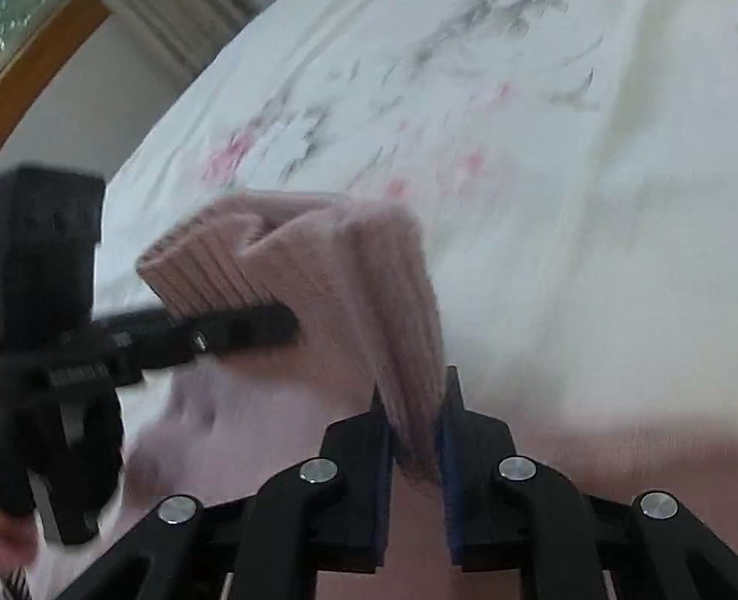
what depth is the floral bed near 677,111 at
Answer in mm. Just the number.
223
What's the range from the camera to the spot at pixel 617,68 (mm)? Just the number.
267
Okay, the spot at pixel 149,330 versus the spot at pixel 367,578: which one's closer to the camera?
spot at pixel 149,330
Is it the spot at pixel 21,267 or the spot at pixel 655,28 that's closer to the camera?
spot at pixel 21,267
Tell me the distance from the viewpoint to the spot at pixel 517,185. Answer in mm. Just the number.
276
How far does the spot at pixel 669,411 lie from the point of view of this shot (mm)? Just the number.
160
